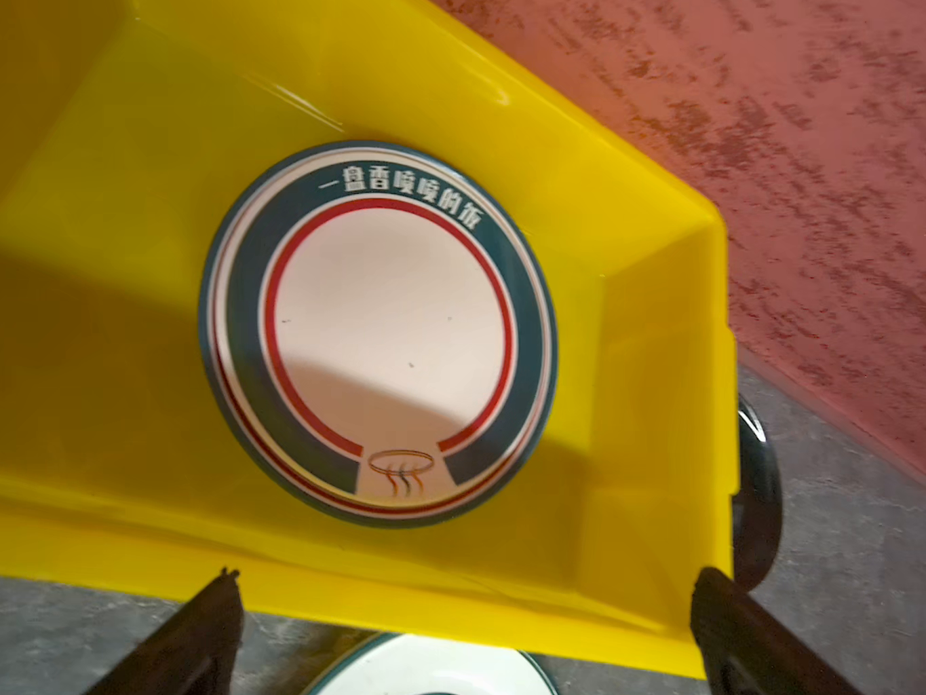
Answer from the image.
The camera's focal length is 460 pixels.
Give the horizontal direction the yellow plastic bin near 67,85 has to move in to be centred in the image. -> Right.
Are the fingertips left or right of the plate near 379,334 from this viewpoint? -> Right.
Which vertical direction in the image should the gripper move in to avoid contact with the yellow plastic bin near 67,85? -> Down.
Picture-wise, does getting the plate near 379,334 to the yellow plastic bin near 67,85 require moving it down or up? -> Up.
